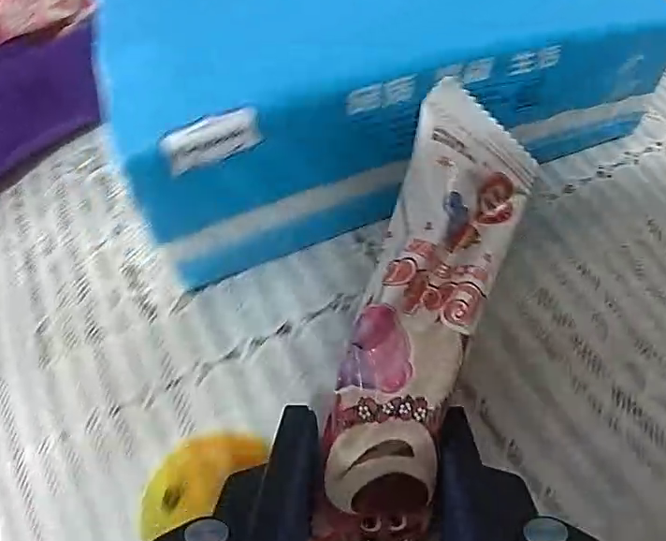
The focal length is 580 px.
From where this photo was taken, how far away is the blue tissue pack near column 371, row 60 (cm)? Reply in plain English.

Seen from the camera, the blue tissue pack near column 371, row 60 lies at a depth of 11.4 centimetres.

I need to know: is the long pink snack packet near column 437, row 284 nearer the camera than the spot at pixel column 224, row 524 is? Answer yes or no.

no

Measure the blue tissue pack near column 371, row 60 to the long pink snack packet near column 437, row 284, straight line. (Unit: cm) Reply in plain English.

A string stretched from the blue tissue pack near column 371, row 60 to the long pink snack packet near column 437, row 284 would measure 4.9 centimetres.

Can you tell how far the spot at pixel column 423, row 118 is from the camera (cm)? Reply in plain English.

The z-distance from the camera to the spot at pixel column 423, row 118 is 12.2 centimetres.

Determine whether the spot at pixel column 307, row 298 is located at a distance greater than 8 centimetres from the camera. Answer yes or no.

yes

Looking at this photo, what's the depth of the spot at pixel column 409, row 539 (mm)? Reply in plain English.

The spot at pixel column 409, row 539 is at a depth of 101 millimetres.

